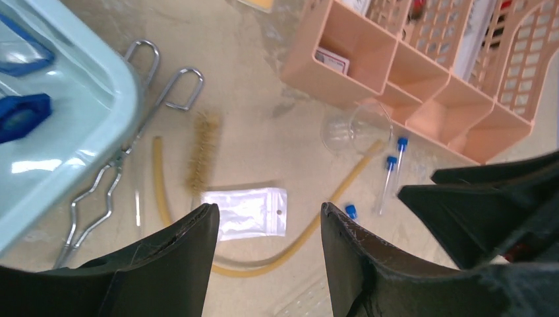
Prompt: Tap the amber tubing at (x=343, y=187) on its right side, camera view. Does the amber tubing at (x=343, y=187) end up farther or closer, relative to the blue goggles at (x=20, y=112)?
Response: closer

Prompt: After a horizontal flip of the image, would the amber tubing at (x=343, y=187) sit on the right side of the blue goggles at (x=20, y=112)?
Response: no

